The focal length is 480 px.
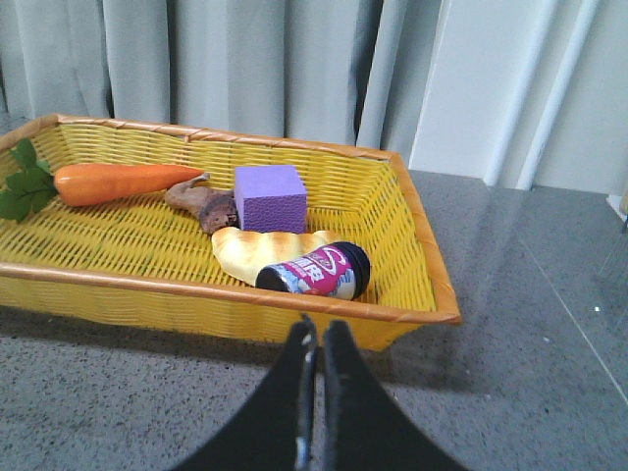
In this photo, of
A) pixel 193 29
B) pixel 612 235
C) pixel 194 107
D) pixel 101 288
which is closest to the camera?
pixel 101 288

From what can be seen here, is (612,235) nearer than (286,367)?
No

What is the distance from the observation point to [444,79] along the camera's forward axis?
65.3 cm

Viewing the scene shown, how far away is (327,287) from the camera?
35.1 cm

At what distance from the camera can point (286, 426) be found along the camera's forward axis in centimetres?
7.1

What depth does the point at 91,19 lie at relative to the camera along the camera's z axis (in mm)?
614

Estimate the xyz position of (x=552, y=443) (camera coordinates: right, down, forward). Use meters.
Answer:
(0.153, 0.142, 0.316)

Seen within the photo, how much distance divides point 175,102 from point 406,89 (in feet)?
1.081

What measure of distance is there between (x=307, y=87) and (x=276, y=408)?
64.4 centimetres

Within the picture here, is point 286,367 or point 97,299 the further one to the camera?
point 97,299

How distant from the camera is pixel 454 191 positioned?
2.176 feet

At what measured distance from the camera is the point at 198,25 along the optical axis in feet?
2.102

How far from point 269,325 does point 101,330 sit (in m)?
0.129

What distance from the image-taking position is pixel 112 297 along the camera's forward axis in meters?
0.311

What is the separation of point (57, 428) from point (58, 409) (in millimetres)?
14

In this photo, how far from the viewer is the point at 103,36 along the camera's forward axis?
628mm

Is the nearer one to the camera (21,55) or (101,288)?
(101,288)

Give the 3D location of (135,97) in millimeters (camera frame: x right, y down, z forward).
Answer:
(-251, -176, 667)

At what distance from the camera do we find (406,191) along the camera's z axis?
44.6cm

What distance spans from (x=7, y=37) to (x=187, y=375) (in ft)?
1.938

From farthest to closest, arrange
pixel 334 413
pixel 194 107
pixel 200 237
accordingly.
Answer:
pixel 194 107, pixel 200 237, pixel 334 413

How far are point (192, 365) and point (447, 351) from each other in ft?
0.638

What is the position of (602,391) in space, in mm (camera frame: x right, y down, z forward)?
(214, 125, 364)
